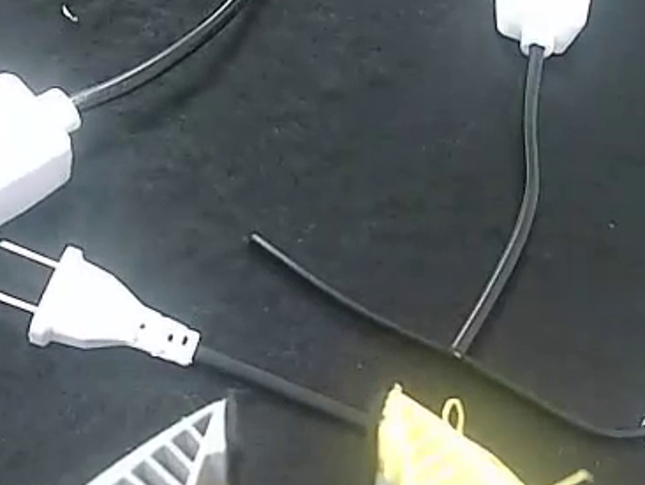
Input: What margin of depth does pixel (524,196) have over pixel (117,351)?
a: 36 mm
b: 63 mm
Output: b
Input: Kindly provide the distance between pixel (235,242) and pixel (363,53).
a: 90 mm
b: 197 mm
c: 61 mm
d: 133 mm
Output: a
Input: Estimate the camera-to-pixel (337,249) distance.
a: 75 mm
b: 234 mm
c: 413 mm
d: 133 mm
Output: b
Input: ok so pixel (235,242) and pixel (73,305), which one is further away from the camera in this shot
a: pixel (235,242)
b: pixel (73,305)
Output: a
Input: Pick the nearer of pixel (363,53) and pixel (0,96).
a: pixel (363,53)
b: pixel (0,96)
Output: b
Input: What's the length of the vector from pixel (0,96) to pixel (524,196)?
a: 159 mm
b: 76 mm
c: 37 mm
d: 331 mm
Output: a
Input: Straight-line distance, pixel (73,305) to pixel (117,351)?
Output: 16 mm
